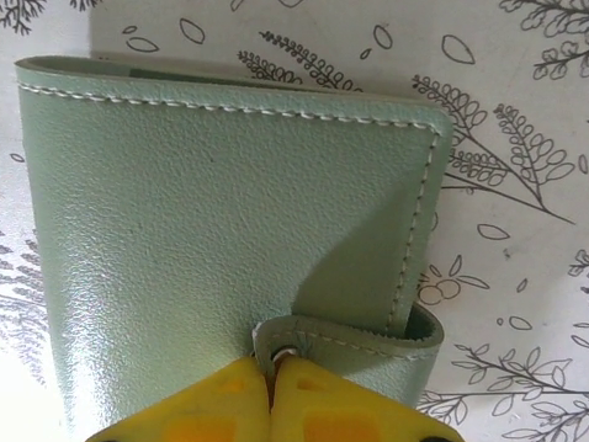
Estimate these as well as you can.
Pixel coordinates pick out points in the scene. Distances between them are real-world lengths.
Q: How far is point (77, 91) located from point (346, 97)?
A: 4.4 centimetres
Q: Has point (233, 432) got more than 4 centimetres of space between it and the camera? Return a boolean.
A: true
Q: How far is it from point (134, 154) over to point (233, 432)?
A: 4.6 centimetres
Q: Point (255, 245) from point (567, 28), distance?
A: 6.4 centimetres
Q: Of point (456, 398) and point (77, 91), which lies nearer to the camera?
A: point (77, 91)
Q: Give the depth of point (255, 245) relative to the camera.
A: 8.5 centimetres
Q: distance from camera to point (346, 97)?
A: 7.6 centimetres
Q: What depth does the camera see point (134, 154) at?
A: 7.9 centimetres
